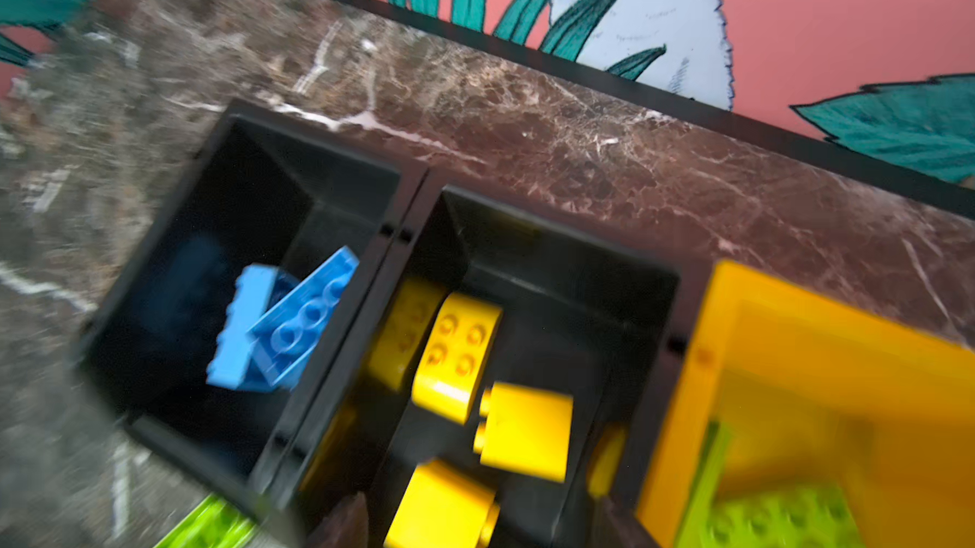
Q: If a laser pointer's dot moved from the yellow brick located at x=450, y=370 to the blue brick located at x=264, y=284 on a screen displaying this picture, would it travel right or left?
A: left
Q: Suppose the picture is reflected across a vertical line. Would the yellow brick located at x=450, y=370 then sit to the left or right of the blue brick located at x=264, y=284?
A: left
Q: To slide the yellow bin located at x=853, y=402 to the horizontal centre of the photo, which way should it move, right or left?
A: left
